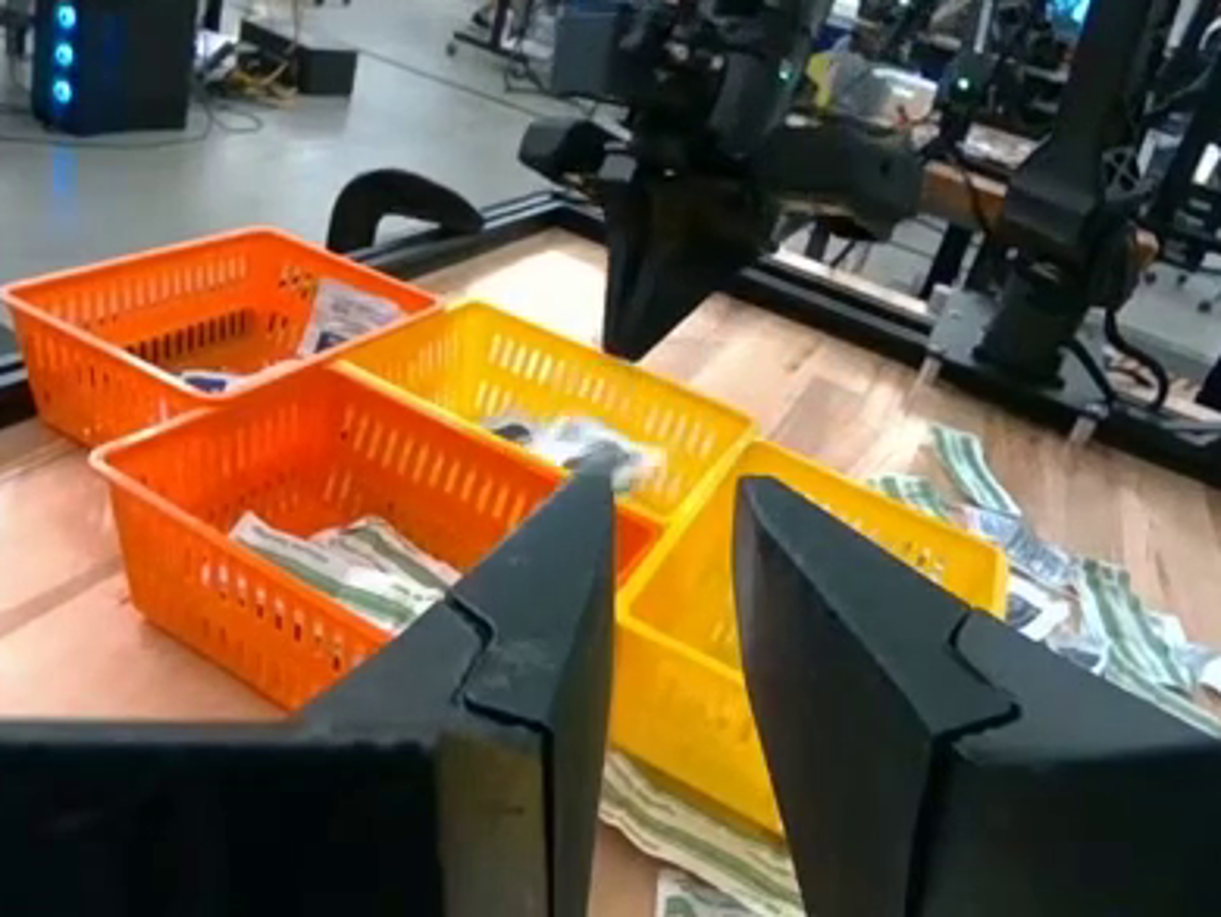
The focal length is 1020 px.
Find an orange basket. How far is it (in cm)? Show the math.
Pixel: (198, 305)
Edge pixels: (29, 372), (356, 263)
Size in pixels = √((356 − 29)² + (372 − 263)²) = 345 px
True size ≈ 15.5 cm
Depth = focal length × true size ÷ size in pixels = 1020 × 15.5 ÷ 345 = 45.8 cm
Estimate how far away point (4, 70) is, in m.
3.254
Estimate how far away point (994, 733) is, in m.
0.057
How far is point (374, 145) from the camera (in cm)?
331.8
